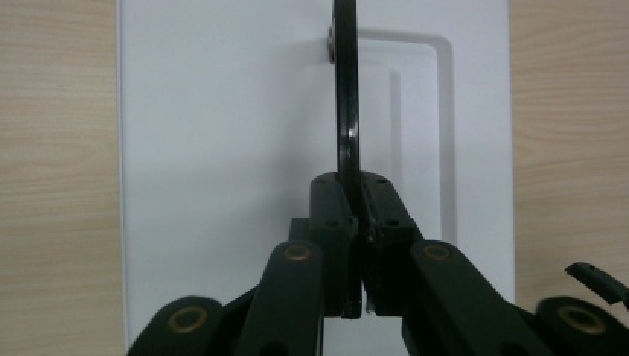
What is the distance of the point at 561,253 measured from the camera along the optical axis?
359 millimetres

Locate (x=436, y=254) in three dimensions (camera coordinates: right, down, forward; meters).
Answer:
(0.028, 0.017, 0.075)

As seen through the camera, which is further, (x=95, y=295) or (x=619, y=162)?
(x=619, y=162)

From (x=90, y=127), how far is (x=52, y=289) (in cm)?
13.4

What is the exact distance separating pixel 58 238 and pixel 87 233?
2.1cm

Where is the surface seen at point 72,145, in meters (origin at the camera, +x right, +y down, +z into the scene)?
(-0.189, -0.026, 0.257)

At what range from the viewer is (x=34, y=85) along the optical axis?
0.249 metres

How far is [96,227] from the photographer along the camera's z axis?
26.5cm

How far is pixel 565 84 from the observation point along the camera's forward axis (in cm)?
34.1

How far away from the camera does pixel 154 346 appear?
0.053m

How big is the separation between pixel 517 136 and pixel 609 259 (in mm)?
195

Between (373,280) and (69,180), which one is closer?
(373,280)

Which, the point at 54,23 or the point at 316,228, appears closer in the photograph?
the point at 316,228

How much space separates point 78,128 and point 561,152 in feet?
1.495

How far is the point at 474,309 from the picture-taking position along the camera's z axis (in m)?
0.058

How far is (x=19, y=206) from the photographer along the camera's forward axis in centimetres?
25.4

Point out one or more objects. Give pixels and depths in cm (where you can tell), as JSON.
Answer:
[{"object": "thin black handle", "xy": [344, 111], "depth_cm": 11.3}, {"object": "white lid", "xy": [224, 149]}]

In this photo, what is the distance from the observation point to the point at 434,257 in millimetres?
73
